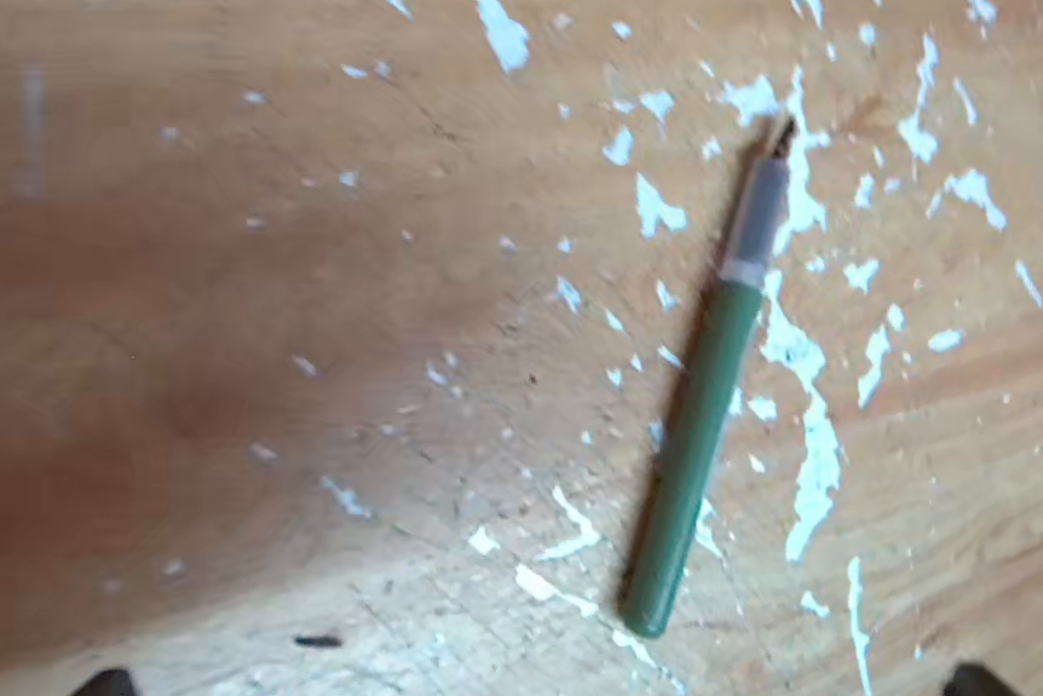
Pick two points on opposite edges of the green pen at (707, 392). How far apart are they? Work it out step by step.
Real size ≈ 13.0 cm
Opposite edges: (637, 633), (788, 117)
Size in the image = sqrt((788 - 637)^2 + (633 - 117)^2) = 538 px
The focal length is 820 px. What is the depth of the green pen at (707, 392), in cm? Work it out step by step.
Distance = focal length * real size / size in the image = 820 * 13.0 / 538 = 19.8 cm
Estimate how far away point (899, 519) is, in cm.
23.8
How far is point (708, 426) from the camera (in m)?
0.199
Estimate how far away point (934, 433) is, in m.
0.247
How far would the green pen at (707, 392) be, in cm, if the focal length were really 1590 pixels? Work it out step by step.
Distance = focal length * real size / size in the image = 1590 * 13.0 / 538 = 38.4 cm
